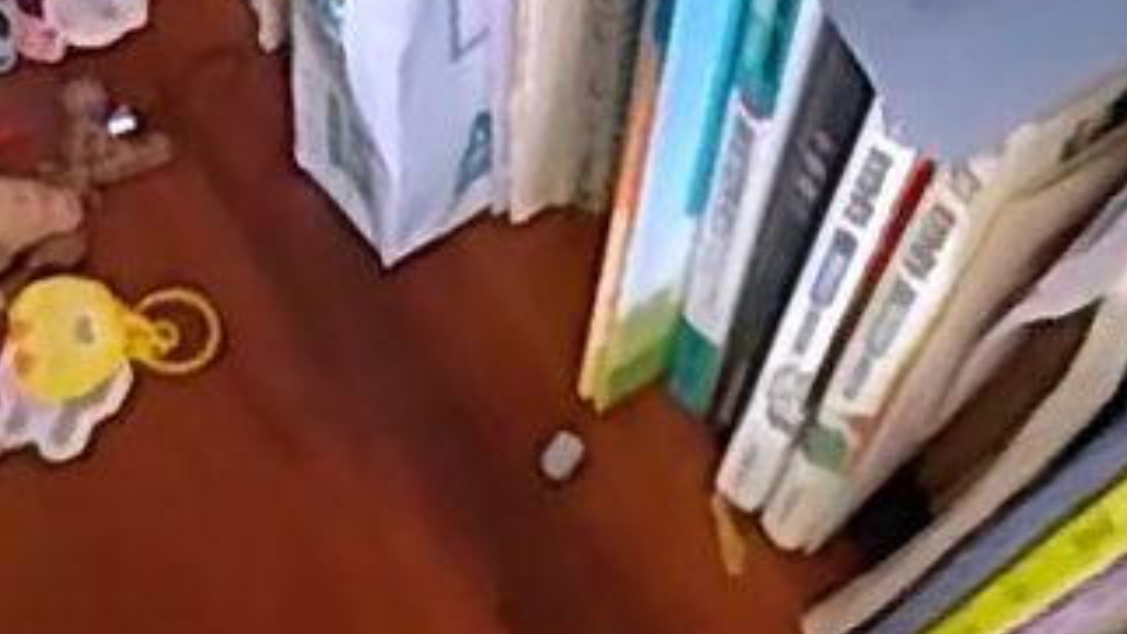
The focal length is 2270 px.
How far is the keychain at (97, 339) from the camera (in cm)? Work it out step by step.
Edge pixels: (4, 321), (222, 348)
Real size ≈ 6.3 cm
Apparent size = sqrt((222 - 4)^2 + (348 - 321)^2) = 220 px
Depth = focal length * real size / apparent size = 2270 * 6.3 / 220 = 65.0 cm
